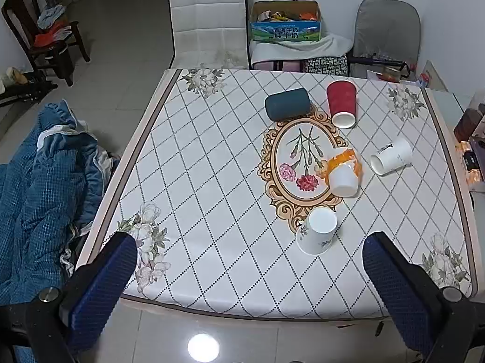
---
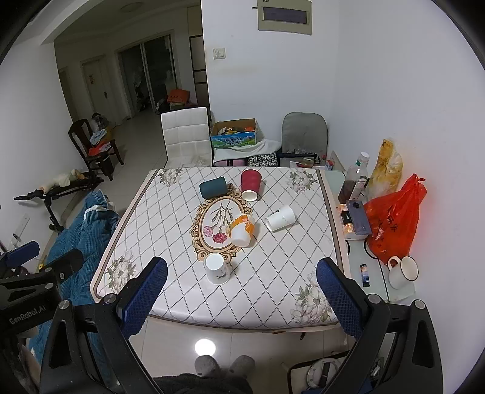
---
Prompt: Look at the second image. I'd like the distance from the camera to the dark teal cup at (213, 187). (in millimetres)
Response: 721

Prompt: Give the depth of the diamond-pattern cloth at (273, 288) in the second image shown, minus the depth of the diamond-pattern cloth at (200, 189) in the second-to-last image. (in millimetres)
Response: -121

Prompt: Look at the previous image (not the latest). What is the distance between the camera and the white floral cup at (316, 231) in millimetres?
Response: 458

